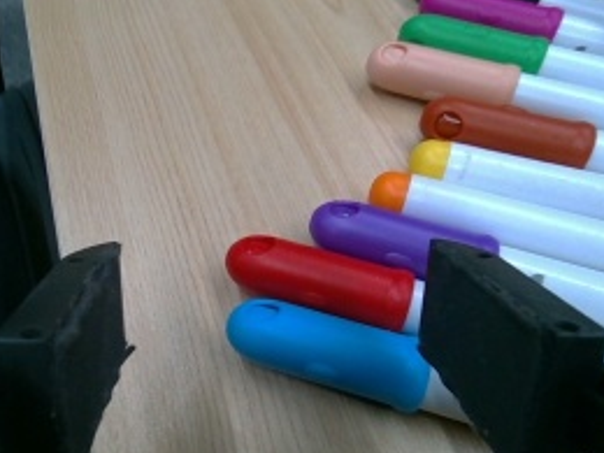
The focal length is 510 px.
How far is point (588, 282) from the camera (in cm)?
12.1
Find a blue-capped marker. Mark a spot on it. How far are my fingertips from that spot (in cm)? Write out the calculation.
Where the fingertips would meet: at (271, 269), depth ≈ 11.2 cm
Blue-capped marker: at (324, 349), depth ≈ 11.9 cm
Forward = object depth - fingertip depth = 11.9 - 11.2 = 0.7 cm
Right of the fingertips ≈ 1.3 cm
Down from the fingertips ≈ 1.9 cm
Total distance = √(forward² + right² + down²) = √(0.7² + 1.3² + 1.9²) = 2.4 cm
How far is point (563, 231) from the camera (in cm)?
13.0
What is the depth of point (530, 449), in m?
0.067
